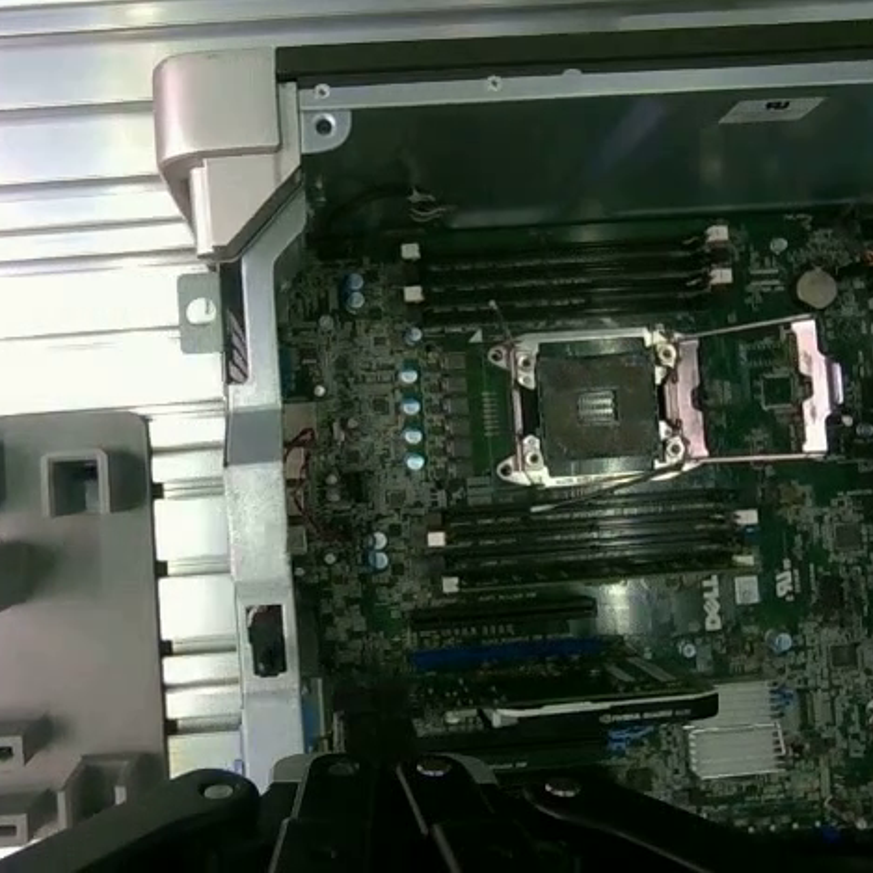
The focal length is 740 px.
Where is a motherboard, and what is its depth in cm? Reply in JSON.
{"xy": [585, 490], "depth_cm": 35.8}
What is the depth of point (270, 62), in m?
0.210
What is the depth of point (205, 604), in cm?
37.0
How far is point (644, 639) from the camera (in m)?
0.357
